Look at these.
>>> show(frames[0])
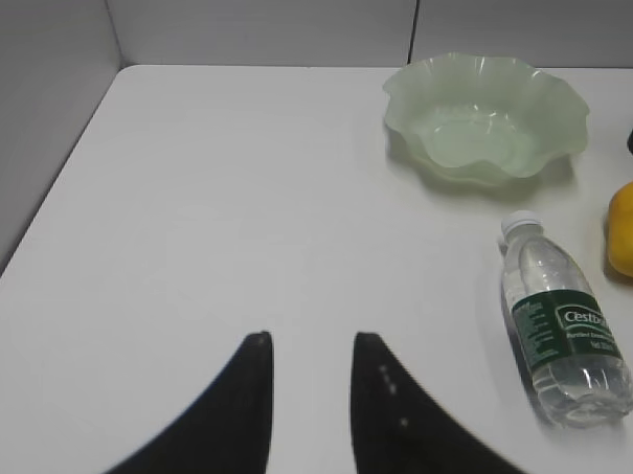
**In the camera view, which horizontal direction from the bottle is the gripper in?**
Left.

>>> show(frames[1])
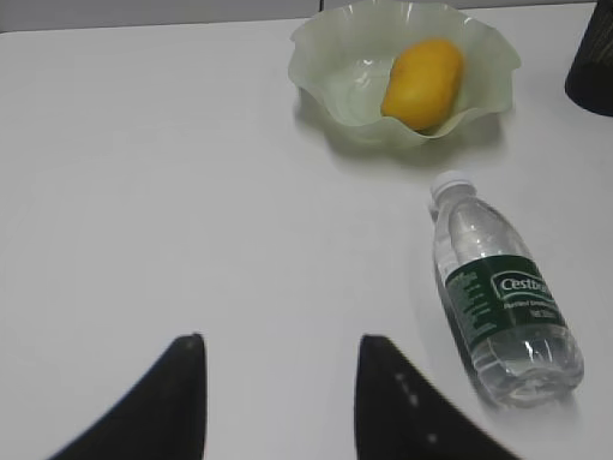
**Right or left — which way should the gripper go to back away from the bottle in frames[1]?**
Left.

